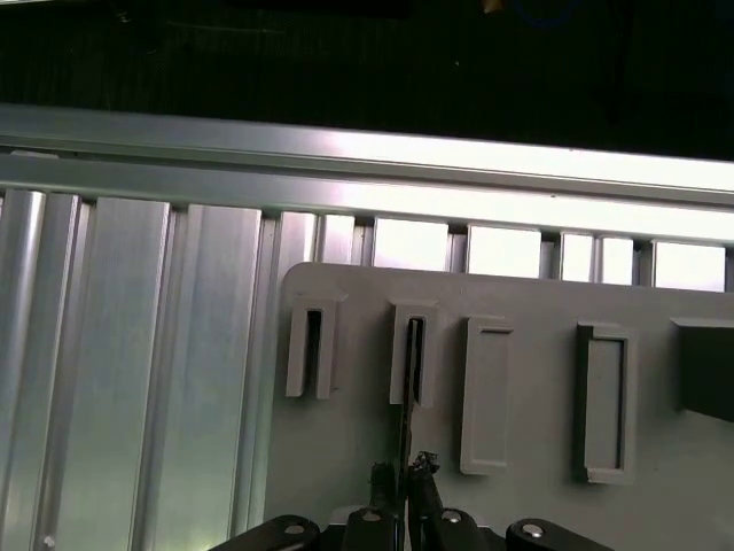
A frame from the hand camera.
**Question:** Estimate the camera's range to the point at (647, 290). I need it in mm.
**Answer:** 185 millimetres.

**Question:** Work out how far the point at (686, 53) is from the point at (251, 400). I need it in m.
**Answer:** 1.271 metres.

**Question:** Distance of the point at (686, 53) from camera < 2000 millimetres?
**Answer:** Yes.

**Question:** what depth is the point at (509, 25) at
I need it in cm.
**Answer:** 101.6 centimetres.

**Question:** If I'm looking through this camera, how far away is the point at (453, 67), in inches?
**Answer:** 39.6 inches.

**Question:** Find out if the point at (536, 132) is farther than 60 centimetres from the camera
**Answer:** Yes.

